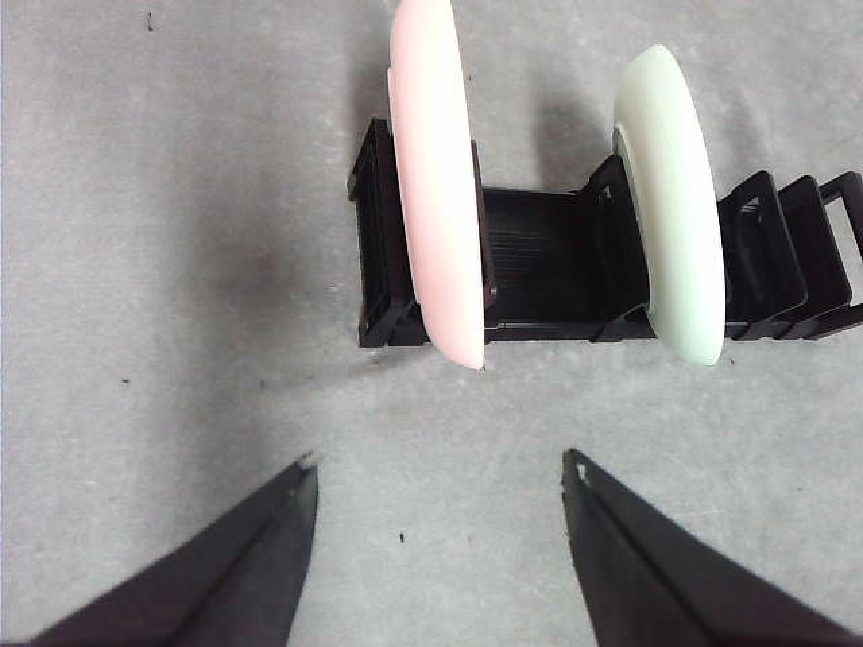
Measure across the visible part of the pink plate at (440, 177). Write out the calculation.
Physical span ≈ 3.4 cm
Edges: (399, 189), (474, 180)
Apparent span = √((474 − 399)² + (189 − 180)²) = 76 px
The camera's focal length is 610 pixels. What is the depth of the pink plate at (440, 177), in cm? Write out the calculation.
Depth = focal length × physical span / apparent span = 610 × 3.4 / 76 = 27.3 cm
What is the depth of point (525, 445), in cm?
41.0
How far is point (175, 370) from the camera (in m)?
0.354
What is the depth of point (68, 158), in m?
0.373
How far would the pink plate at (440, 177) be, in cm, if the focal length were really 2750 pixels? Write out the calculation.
Depth = focal length × physical span / apparent span = 2750 × 3.4 / 76 = 123.0 cm
